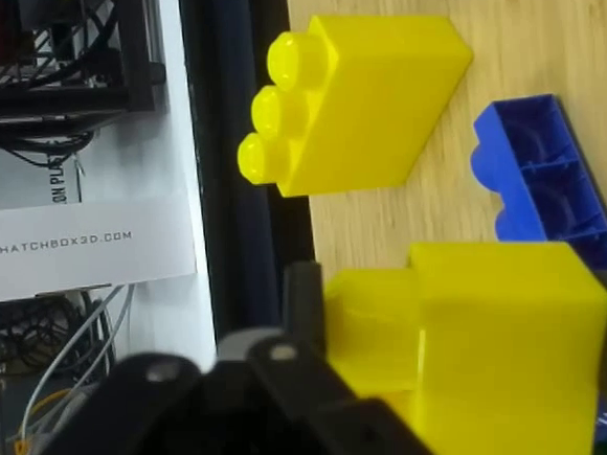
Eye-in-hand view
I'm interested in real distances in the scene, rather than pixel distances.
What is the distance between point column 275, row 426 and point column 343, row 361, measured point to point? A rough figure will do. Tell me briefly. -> Just about 5 cm.
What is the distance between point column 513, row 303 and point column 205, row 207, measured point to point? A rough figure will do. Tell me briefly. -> Just about 54 cm.
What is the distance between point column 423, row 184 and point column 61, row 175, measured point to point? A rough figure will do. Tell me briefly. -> Just about 88 cm.
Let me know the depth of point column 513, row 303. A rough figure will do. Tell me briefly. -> I'd estimate 15 cm.
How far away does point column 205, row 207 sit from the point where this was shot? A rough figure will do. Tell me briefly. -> Looks like 68 cm.
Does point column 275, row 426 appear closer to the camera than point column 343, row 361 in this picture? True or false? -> true
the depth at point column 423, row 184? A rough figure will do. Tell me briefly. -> Estimated at 44 cm.
